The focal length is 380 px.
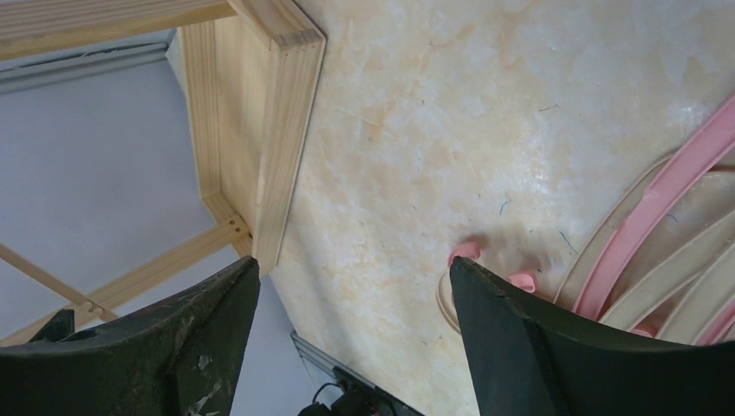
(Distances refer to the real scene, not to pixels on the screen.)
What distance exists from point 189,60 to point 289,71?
0.269 m

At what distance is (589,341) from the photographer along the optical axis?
6.8 cm

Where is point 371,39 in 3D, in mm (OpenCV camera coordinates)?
(3, -148, 324)

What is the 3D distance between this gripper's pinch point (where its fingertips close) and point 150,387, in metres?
0.088

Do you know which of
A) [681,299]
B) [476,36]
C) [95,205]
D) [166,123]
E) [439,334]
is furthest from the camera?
[166,123]

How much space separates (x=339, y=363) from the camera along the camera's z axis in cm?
78.9

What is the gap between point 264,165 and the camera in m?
0.464

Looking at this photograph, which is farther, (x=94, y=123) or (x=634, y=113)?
(x=94, y=123)

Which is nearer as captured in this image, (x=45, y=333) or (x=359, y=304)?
(x=45, y=333)

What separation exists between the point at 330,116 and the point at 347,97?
4.3 centimetres

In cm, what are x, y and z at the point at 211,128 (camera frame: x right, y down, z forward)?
(-28.2, -14.8, 67.6)

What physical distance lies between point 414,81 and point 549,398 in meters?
0.275

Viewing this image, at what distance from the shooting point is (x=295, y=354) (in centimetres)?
100.1

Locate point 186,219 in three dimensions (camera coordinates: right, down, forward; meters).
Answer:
(-0.400, 0.020, 0.825)

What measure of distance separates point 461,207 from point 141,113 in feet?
2.420

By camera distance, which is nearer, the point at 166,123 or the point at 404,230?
the point at 404,230

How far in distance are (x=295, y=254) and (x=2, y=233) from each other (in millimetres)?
508

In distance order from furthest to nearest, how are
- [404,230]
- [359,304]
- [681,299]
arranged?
[359,304], [404,230], [681,299]

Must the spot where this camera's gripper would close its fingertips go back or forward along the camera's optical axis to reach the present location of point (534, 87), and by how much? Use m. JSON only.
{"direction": "forward", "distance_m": 0.089}

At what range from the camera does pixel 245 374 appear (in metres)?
0.915

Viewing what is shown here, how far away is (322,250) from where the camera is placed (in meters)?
0.596

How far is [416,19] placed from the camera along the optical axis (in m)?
0.281

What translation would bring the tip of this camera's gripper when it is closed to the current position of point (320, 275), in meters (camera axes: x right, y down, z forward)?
(-0.078, 0.091, 0.499)

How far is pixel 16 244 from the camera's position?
0.657 metres

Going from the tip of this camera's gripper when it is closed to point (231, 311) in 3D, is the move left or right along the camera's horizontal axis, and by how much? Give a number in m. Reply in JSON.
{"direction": "left", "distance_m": 0.038}

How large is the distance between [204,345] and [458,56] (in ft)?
0.822

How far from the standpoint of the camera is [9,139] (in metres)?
0.654
